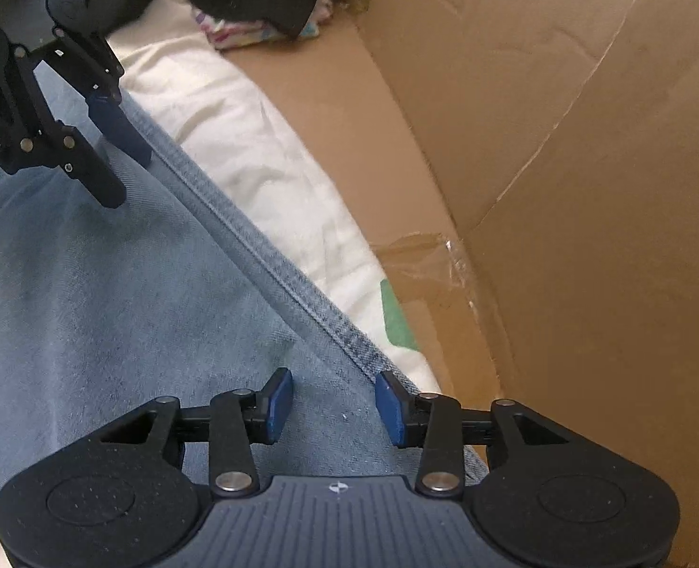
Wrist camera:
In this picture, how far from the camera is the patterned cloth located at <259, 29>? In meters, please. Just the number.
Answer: 0.296
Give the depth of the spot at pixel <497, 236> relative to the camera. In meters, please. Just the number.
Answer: 0.194
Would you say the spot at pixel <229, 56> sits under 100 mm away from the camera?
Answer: No
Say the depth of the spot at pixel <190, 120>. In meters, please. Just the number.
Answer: 0.209
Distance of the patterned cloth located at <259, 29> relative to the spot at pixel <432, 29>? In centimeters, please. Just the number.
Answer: 19.5
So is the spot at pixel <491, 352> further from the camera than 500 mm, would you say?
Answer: No
